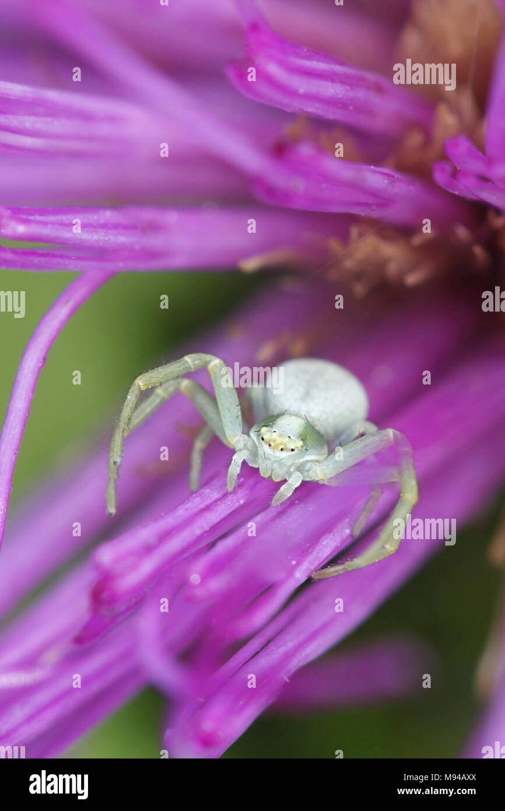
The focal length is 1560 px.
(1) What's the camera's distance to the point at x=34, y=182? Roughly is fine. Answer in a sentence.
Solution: It's roughly 3 inches from the lens.
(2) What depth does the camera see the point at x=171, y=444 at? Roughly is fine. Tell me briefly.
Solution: Depth: 3 inches.
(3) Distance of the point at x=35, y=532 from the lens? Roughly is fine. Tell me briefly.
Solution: 3 inches, roughly.
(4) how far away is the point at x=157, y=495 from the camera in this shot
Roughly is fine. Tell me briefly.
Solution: Approximately 3 inches.
